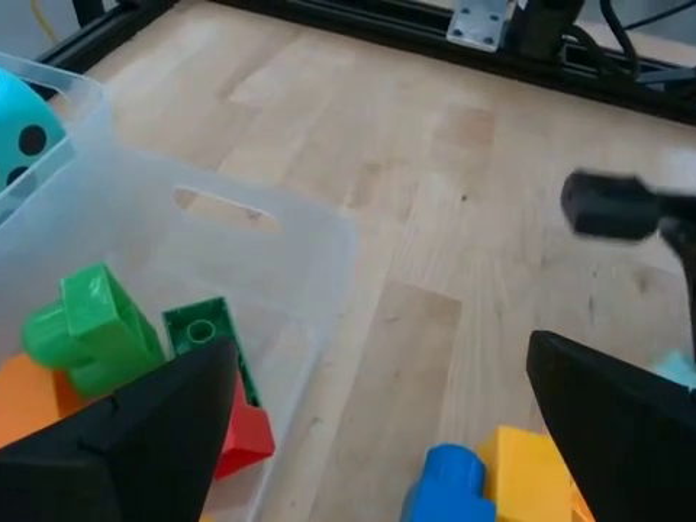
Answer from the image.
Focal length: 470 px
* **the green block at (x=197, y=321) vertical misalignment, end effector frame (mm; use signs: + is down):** +50
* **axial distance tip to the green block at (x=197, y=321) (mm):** 113
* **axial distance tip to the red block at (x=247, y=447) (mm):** 45
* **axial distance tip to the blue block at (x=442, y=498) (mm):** 51
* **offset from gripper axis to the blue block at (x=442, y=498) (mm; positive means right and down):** [+34, +99]
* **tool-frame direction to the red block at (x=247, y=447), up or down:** down
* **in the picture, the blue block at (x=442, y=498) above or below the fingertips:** below
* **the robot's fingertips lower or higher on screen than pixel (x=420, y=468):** higher
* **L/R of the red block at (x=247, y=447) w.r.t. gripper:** left
